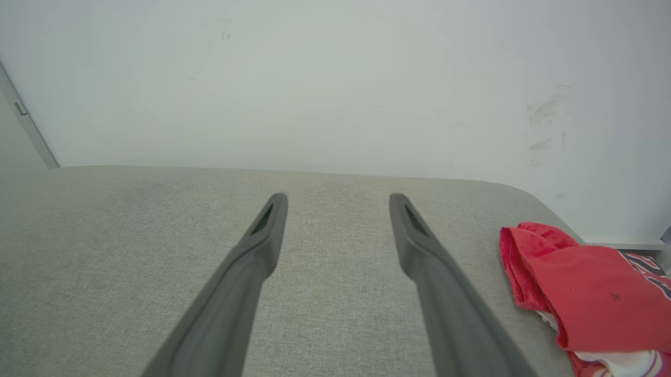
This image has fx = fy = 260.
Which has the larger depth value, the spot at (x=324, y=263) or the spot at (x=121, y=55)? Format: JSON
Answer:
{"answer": "spot at (x=121, y=55)"}
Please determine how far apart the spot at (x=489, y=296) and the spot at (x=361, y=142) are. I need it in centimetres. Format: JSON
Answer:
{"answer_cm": 45.5}
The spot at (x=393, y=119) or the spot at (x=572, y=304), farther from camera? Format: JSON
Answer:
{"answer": "spot at (x=393, y=119)"}
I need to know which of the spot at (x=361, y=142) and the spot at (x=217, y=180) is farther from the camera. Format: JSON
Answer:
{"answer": "spot at (x=361, y=142)"}
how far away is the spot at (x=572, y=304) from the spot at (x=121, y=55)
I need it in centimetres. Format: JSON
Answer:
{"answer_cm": 94.0}
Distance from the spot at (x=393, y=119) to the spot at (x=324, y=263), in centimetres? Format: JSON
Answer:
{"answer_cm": 43.2}
